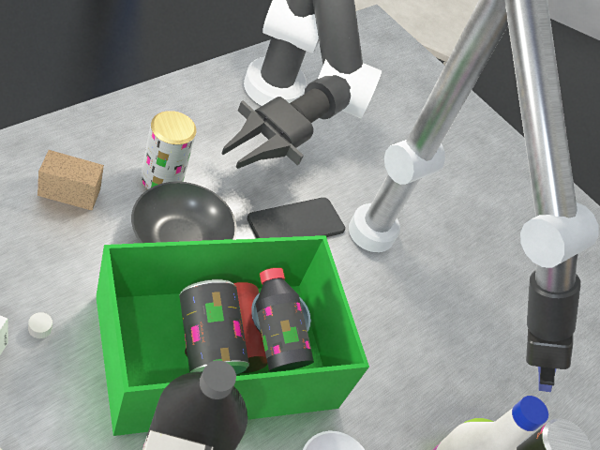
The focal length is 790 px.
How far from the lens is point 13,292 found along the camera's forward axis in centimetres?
103.1

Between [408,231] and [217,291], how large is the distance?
43.2cm

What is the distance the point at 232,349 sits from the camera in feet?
3.134

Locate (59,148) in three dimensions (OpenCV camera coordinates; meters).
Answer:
(-0.369, -0.117, 1.201)

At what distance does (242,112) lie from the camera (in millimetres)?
1198

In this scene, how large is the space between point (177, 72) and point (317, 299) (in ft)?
1.704

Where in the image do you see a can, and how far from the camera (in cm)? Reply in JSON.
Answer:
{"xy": [213, 325], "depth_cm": 95.9}

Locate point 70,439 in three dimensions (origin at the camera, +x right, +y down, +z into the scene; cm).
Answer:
(-27.4, 25.6, 93.5)

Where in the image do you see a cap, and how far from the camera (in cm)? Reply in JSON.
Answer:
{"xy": [39, 325], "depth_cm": 99.5}

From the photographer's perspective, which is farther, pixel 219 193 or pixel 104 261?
pixel 219 193

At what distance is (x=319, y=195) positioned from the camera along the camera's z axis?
129.4cm

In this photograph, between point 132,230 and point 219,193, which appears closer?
point 132,230

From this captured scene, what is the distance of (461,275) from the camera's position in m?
1.275

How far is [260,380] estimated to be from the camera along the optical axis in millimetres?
926

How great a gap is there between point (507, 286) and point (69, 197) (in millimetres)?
698

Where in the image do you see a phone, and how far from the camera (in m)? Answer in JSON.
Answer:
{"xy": [297, 220], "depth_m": 1.236}

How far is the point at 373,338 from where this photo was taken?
1150mm

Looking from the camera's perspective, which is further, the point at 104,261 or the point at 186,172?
the point at 186,172

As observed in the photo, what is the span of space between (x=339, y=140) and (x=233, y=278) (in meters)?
0.397

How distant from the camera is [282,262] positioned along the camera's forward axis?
3.617 feet
